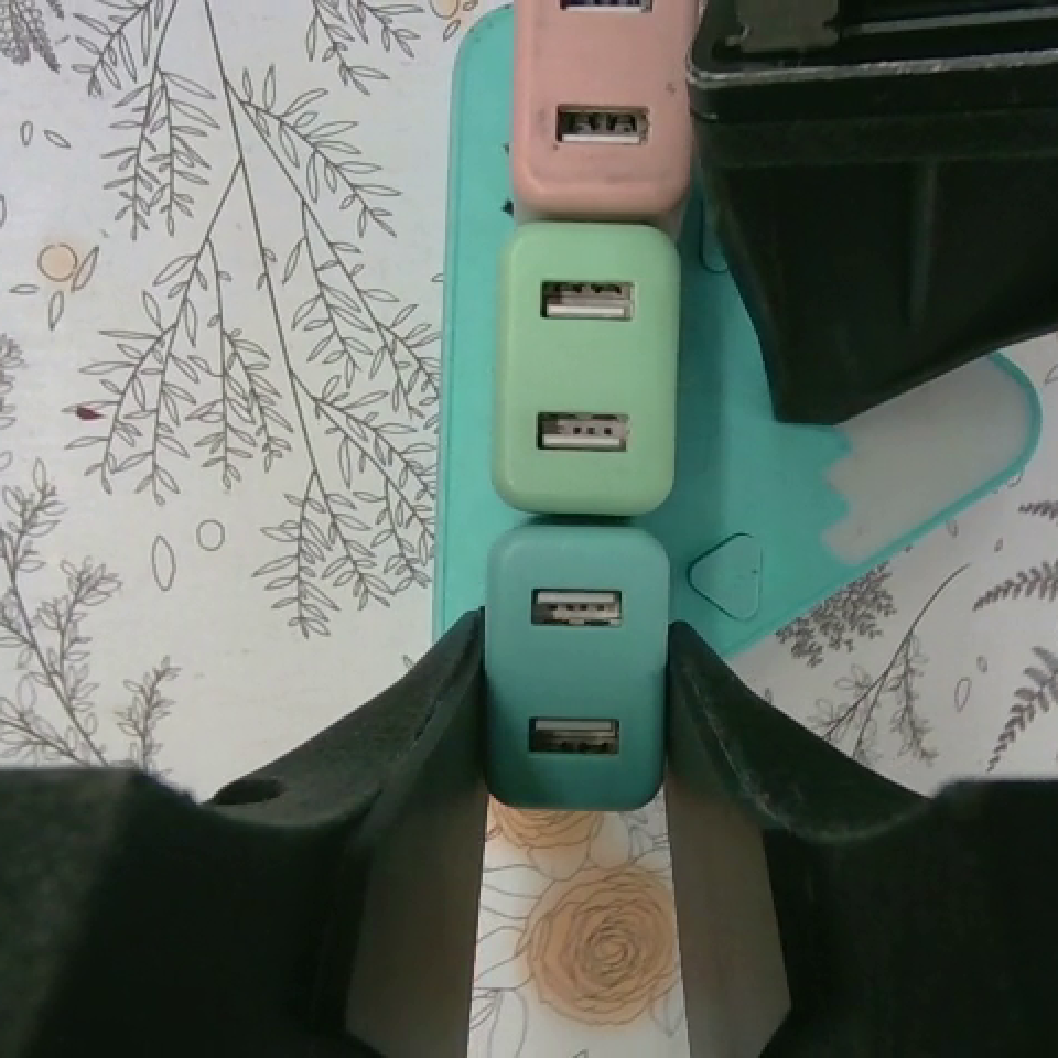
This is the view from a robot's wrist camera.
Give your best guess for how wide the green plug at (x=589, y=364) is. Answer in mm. 26 millimetres
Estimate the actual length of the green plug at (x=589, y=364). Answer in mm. 41 millimetres
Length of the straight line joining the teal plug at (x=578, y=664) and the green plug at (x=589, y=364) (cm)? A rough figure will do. 4 centimetres
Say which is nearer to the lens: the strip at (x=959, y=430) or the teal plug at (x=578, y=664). the teal plug
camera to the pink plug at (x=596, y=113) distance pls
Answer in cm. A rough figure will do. 12 centimetres
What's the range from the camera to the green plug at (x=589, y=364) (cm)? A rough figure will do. 12 centimetres
